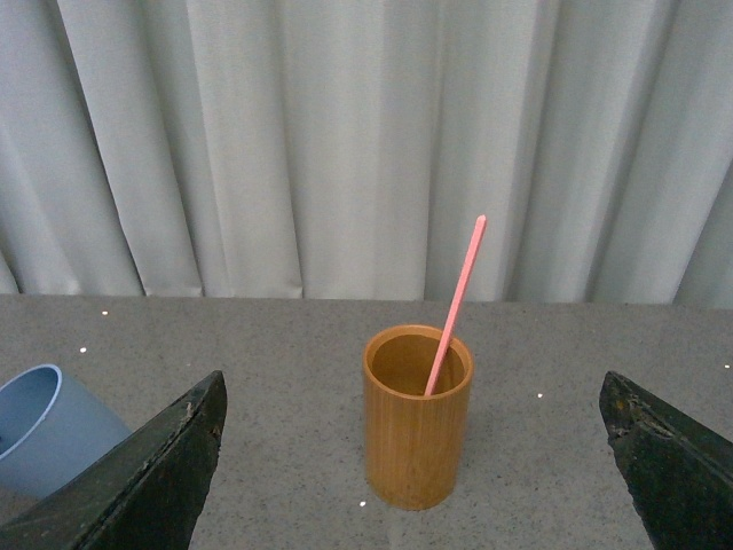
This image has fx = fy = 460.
[request] Distance of the blue cup at (x=57, y=429) from the gripper fingertips?
[reply] I estimate 29.7 centimeters.
